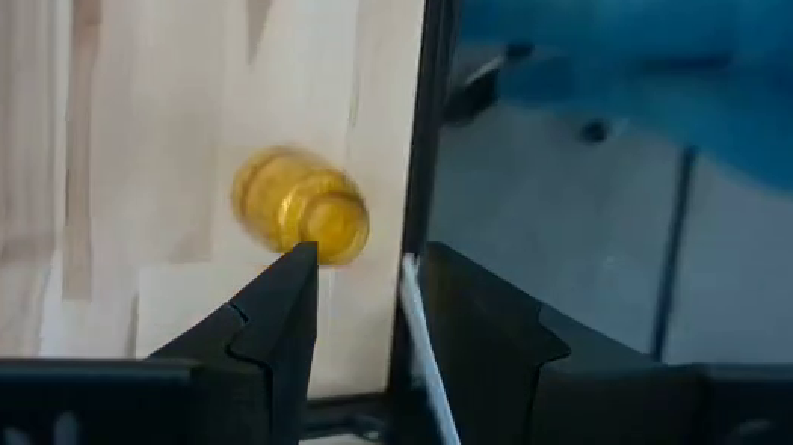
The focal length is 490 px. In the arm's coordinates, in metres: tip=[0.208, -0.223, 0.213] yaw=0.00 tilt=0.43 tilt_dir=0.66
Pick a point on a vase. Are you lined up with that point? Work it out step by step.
Vase: pixel (298, 205)
Spot straight below the gripper: (232, 179)
Error right in the image ~ 0.021 m
Error up in the image ~ -0.006 m
Image right, in the arm's axes = (cos(yaw), sin(yaw)) = (cos(0.00), sin(0.00)) = (1.000, 0.000)
Image up, in the arm's axes = (-sin(yaw), cos(yaw)) = (0.000, 1.000)
Move = error right * image right + error up * image up = 0.021 * (1.000, 0.000) + (-0.006) * (0.000, 1.000) = (0.021, -0.006) m
Goal = tip + move = (0.208, -0.223) + (0.021, -0.006) = (0.229, -0.229) m
Distance to move = sqrt(0.021**2 + (-0.006)**2) = 0.022 m
Lined up (within 0.02 m)? 0.022 >= 0.02, so no
